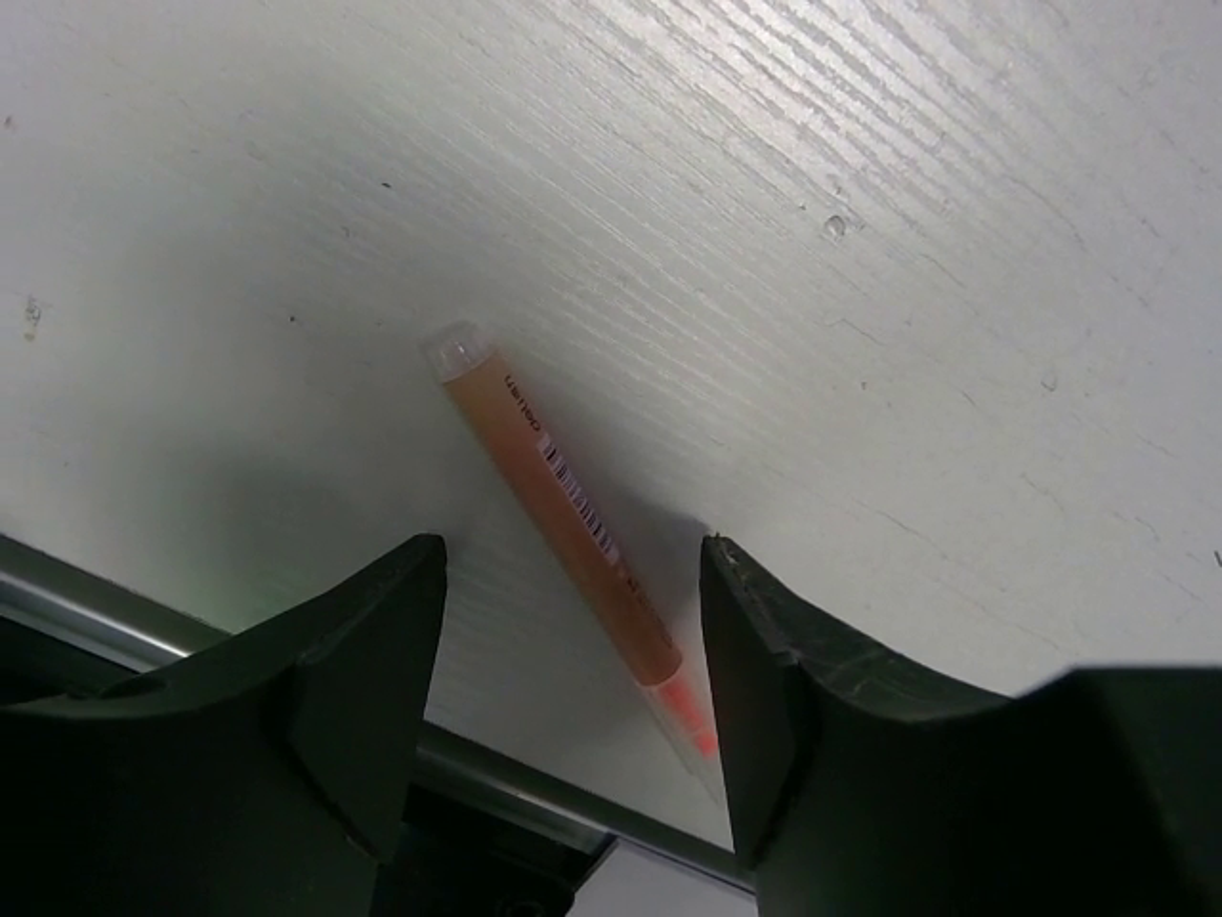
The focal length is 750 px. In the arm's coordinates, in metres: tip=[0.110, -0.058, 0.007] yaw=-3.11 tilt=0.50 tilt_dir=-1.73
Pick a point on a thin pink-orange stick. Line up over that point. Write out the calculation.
Thin pink-orange stick: at (554, 507)
Going straight down, the gripper lands at: (569, 550)
Offset right in the picture: about -0.004 m
Offset up in the picture: about 0.012 m
Picture right, in the arm's axes = (cos(yaw), sin(yaw)) = (cos(-3.11), sin(-3.11)) = (-1.000, -0.032)
Picture up, in the arm's axes = (-sin(yaw), cos(yaw)) = (0.032, -1.000)
Move = offset right * picture right + offset up * picture up = -0.004 * (-1.000, -0.032) + 0.012 * (0.032, -1.000) = (0.004, -0.012) m
New position = tip + move = (0.110, -0.058) + (0.004, -0.012) = (0.114, -0.070) m
Length of the move = sqrt(0.004^2 + (-0.012)^2) = 0.013 m
Lined up before moving (within 0.02 m)? 0.013 < 0.02, so yes
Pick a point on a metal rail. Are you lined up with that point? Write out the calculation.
Metal rail: at (115, 602)
Going straight down, the gripper lands at: (569, 550)
Offset right in the picture: about -0.093 m
Offset up in the picture: about -0.012 m
Picture right, in the arm's axes = (cos(yaw), sin(yaw)) = (cos(-3.11), sin(-3.11)) = (-1.000, -0.032)
Picture up, in the arm's axes = (-sin(yaw), cos(yaw)) = (0.032, -1.000)
Move = offset right * picture right + offset up * picture up = -0.093 * (-1.000, -0.032) + (-0.012) * (0.032, -1.000) = (0.093, 0.015) m
New position = tip + move = (0.110, -0.058) + (0.093, 0.015) = (0.203, -0.043) m
Length of the move = sqrt(0.093^2 + 0.015^2) = 0.094 m
Lined up (within 0.02 m)? 0.094 >= 0.02, so no
